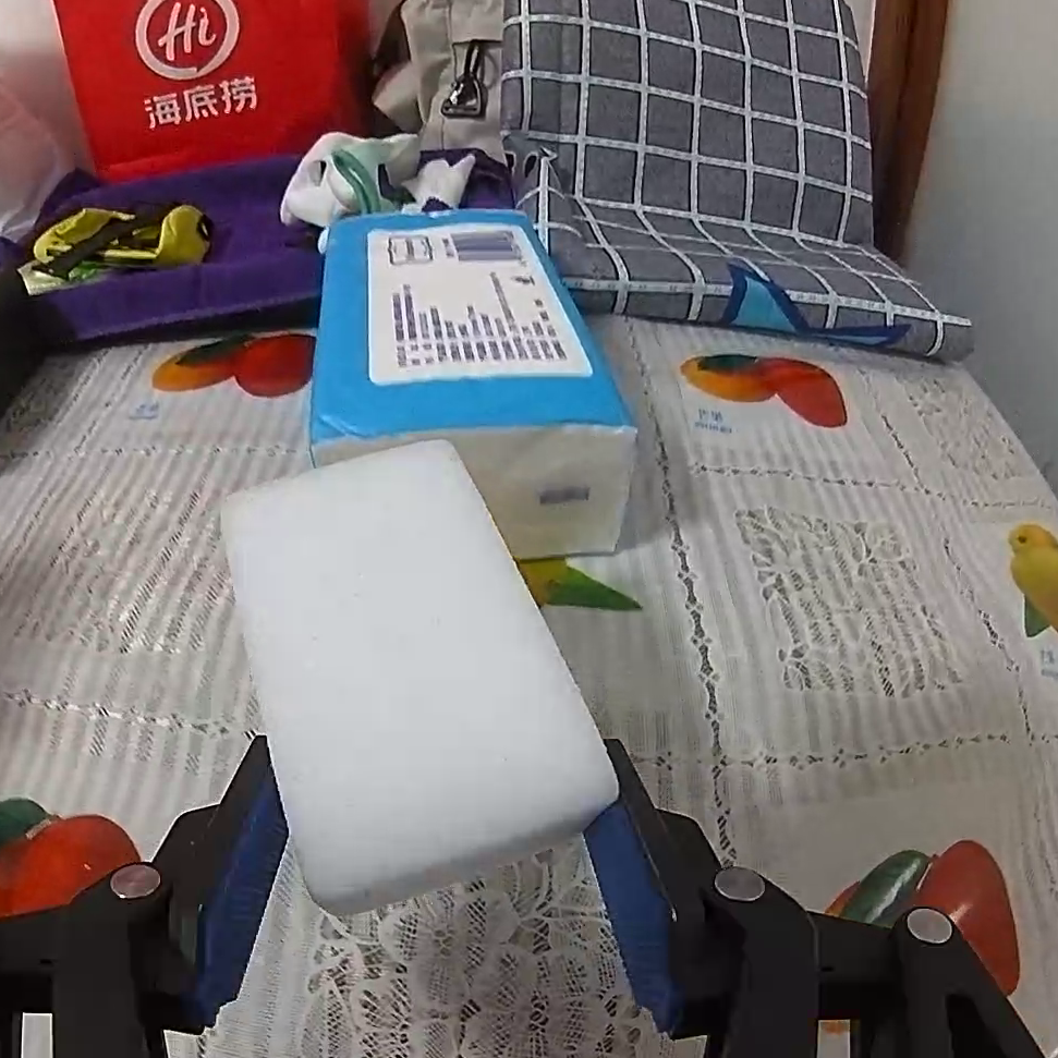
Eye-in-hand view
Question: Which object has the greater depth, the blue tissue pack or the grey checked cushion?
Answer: The grey checked cushion.

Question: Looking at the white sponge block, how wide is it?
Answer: 4.9 cm.

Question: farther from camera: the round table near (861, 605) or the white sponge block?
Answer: The round table.

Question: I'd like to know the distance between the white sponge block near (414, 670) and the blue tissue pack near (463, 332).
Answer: 12.7 cm.

